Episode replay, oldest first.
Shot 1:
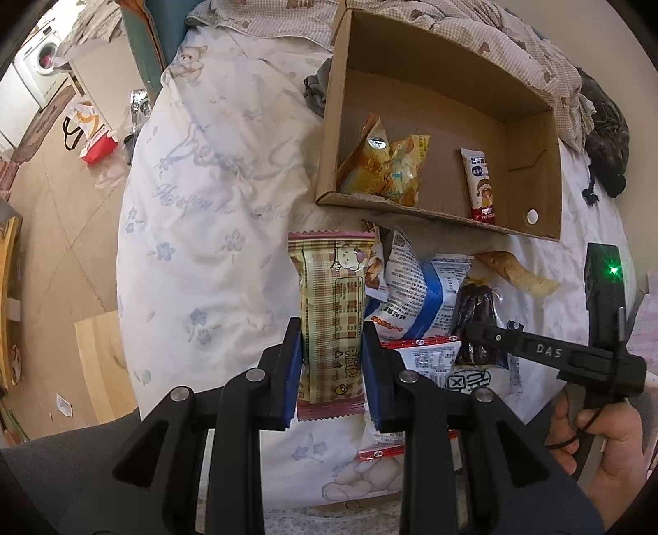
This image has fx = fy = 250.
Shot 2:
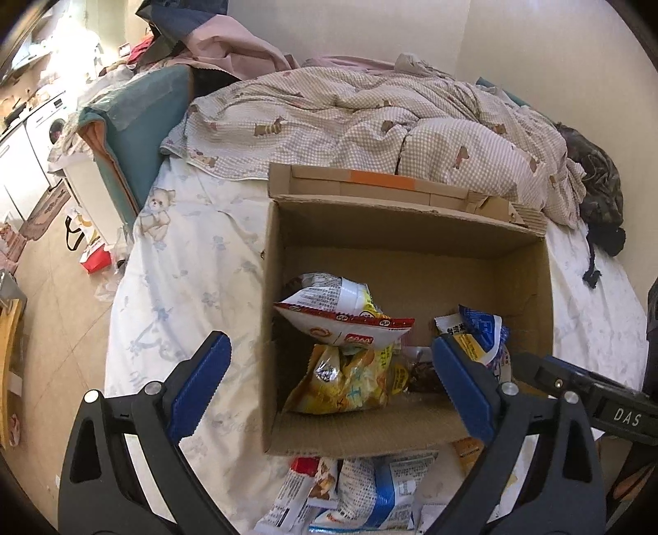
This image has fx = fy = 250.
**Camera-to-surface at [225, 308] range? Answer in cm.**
28.4 centimetres

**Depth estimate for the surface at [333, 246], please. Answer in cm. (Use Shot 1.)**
10.8 centimetres

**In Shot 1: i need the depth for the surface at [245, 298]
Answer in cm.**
21.0 centimetres

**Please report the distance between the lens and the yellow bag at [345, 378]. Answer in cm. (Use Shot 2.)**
19.0 centimetres

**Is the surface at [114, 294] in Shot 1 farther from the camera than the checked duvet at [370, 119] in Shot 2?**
yep

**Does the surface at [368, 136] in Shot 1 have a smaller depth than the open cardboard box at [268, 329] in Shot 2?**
nope

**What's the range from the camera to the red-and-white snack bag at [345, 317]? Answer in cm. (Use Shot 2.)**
16.9 centimetres

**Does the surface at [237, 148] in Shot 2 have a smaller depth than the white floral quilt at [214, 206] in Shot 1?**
nope

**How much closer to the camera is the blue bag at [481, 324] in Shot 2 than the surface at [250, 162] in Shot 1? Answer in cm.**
3.5 centimetres

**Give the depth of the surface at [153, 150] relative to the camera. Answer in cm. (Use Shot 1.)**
23.9 centimetres

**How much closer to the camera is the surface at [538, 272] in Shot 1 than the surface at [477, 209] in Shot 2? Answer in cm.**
6.4 centimetres

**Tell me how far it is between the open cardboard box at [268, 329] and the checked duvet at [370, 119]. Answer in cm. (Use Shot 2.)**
46.0 centimetres

